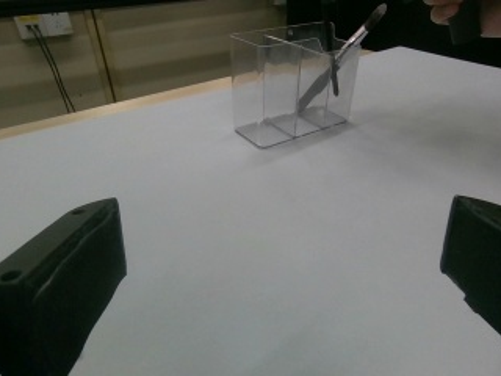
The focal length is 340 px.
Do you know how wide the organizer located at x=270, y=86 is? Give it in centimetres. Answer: 12.7 cm
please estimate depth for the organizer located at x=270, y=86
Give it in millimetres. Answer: 307 mm
